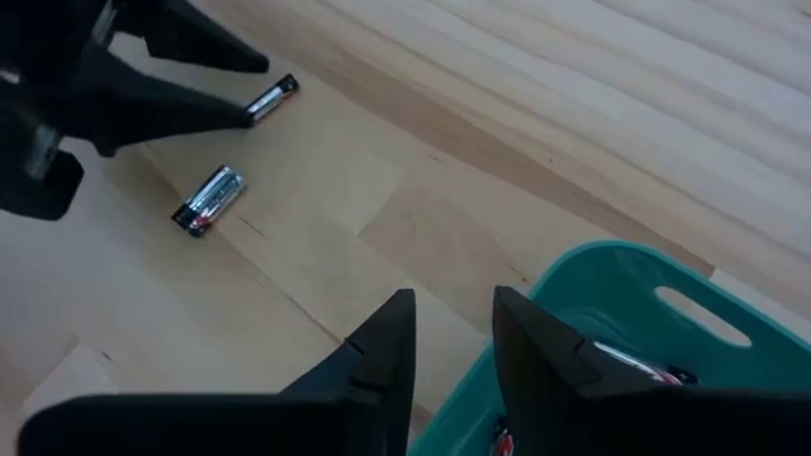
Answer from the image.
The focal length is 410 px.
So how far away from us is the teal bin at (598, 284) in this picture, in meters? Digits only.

0.170

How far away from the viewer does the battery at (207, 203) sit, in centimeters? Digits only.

23.6

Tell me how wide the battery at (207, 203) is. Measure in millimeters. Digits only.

19

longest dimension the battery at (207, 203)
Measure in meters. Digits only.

0.043

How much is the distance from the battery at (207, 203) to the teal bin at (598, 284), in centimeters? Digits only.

20.9

